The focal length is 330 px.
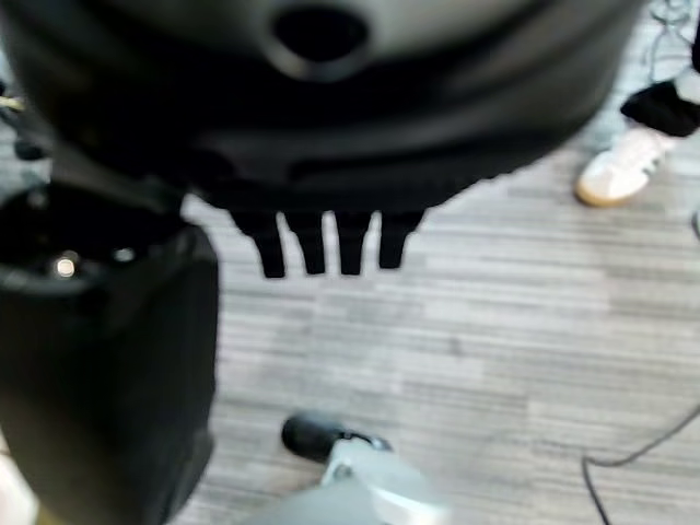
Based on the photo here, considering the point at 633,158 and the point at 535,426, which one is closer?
the point at 535,426

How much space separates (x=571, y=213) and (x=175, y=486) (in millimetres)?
739

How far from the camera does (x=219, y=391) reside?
57.3 cm

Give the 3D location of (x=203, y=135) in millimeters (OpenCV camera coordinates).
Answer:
(-23, -21, 52)

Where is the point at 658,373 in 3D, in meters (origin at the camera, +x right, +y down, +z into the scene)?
(0.485, 0.164, 0.513)

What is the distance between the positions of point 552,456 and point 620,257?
0.37m

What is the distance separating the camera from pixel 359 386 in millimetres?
556

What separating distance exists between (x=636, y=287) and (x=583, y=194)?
7.56 inches

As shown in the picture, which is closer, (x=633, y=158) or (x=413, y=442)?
(x=413, y=442)

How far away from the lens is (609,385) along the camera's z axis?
514 mm

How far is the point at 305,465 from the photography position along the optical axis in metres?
0.52

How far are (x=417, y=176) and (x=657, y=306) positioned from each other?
708mm

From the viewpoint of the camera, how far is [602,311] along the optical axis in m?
0.56

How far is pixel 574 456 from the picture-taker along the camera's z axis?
483 millimetres

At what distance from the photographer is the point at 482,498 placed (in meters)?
0.48

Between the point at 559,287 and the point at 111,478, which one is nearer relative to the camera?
the point at 111,478

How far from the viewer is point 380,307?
0.61m

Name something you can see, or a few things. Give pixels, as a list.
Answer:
- grey plank floor [514,329]
